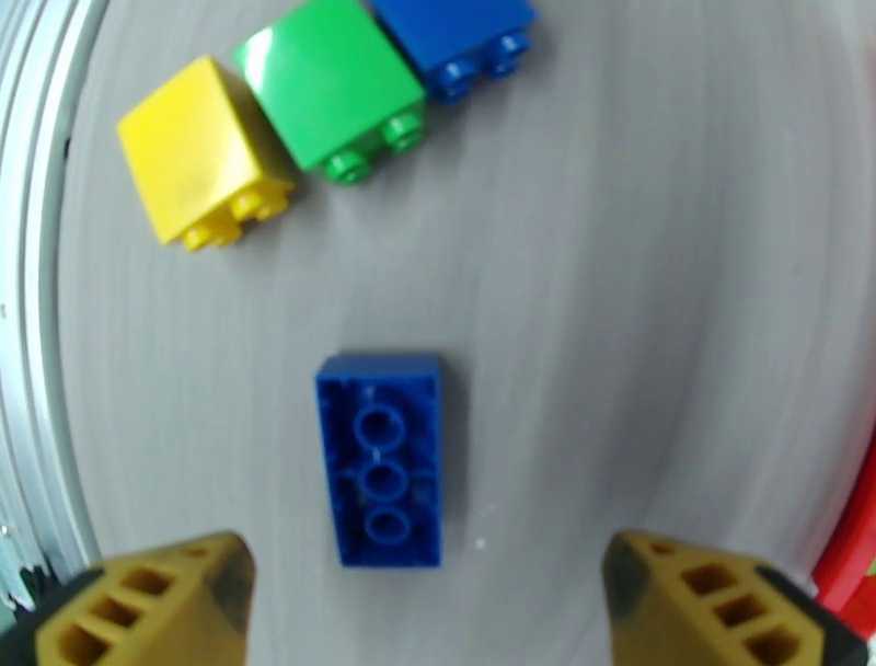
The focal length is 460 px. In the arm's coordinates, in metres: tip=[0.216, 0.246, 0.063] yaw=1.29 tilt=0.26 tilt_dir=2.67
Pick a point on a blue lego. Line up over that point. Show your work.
Blue lego: at (378, 401)
Where the gripper would land: (437, 479)
Gap right in the picture ~ -0.015 m
Gap up in the picture ~ 0.025 m
Picture right, in the arm's axes = (cos(yaw), sin(yaw)) = (cos(1.29), sin(1.29)) = (0.277, 0.961)
Picture up, in the arm's axes = (-sin(yaw), cos(yaw)) = (-0.961, 0.277)
Move = gap right * picture right + gap up * picture up = -0.015 * (0.277, 0.961) + 0.025 * (-0.961, 0.277) = (-0.028, -0.007) m
Goal = tip + move = (0.216, 0.246) + (-0.028, -0.007) = (0.188, 0.239) m
Distance to move = sqrt((-0.028)**2 + (-0.007)**2) = 0.029 m
Lined up to begin with (within 0.02 m)? 0.029 >= 0.02, so no
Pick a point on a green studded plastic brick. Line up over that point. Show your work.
Green studded plastic brick: at (338, 95)
Where the gripper would land: (437, 479)
Gap right in the picture ~ -0.023 m
Gap up in the picture ~ 0.100 m
Picture right, in the arm's axes = (cos(yaw), sin(yaw)) = (cos(1.29), sin(1.29)) = (0.277, 0.961)
Picture up, in the arm's axes = (-sin(yaw), cos(yaw)) = (-0.961, 0.277)
Move = gap right * picture right + gap up * picture up = -0.023 * (0.277, 0.961) + 0.100 * (-0.961, 0.277) = (-0.102, 0.006) m
Goal = tip + move = (0.216, 0.246) + (-0.102, 0.006) = (0.114, 0.252) m
Distance to move = sqrt((-0.102)**2 + 0.006**2) = 0.102 m
Lined up to begin with (within 0.02 m)? 0.102 >= 0.02, so no
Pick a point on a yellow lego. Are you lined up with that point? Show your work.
Yellow lego: at (208, 160)
Where the gripper would land: (437, 479)
Gap right in the picture ~ -0.055 m
Gap up in the picture ~ 0.088 m
Picture right, in the arm's axes = (cos(yaw), sin(yaw)) = (cos(1.29), sin(1.29)) = (0.277, 0.961)
Picture up, in the arm's axes = (-sin(yaw), cos(yaw)) = (-0.961, 0.277)
Move = gap right * picture right + gap up * picture up = -0.055 * (0.277, 0.961) + 0.088 * (-0.961, 0.277) = (-0.100, -0.028) m
Goal = tip + move = (0.216, 0.246) + (-0.100, -0.028) = (0.116, 0.218) m
Distance to move = sqrt((-0.100)**2 + (-0.028)**2) = 0.104 m
Lined up (within 0.02 m)? 0.104 >= 0.02, so no
